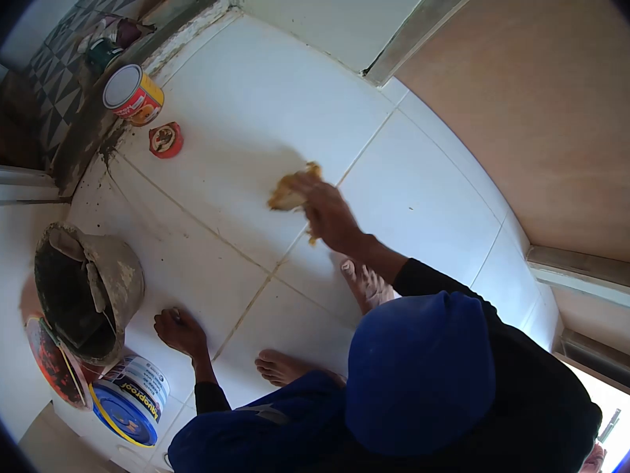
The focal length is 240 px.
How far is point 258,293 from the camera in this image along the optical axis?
519mm

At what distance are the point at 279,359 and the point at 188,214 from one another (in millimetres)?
388

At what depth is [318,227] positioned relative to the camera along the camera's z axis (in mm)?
432

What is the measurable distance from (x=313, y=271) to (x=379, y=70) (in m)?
0.48

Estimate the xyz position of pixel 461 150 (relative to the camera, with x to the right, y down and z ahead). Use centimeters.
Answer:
(41.2, -24.2, 56.2)

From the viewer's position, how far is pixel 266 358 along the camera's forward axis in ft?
1.69

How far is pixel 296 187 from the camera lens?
42.5 cm

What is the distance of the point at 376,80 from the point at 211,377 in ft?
2.57

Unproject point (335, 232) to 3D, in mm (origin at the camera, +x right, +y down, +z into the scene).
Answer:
(35, -6, 423)

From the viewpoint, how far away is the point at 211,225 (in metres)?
0.49

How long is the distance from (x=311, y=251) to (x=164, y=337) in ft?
1.36

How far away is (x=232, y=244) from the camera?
497 mm

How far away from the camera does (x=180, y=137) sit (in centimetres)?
42.3

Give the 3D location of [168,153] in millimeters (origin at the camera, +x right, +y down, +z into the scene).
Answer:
(-311, -172, 422)

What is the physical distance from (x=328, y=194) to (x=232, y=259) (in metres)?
0.25

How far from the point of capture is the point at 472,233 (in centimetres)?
58.6

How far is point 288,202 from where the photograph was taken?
0.41m
